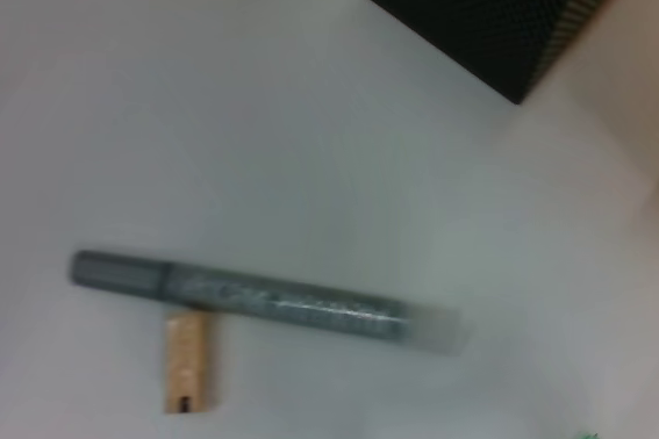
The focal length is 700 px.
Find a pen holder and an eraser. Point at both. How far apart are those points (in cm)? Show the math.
Pen holder: at (500, 20), depth ≈ 20.6 cm
Eraser: at (187, 361), depth ≈ 22.1 cm
Gap in the image plane ≈ 13.9 cm
Depth gap = 22.1 − 20.6 = 1.5 cm
Distance = √(gap in the image plane² + depth gap²) = √(13.9² + 1.5²) = 14.0 cm
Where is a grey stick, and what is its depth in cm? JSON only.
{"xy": [269, 302], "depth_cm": 23.1}
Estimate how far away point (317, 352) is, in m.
0.239
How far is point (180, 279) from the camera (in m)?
0.233
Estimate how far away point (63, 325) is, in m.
0.244
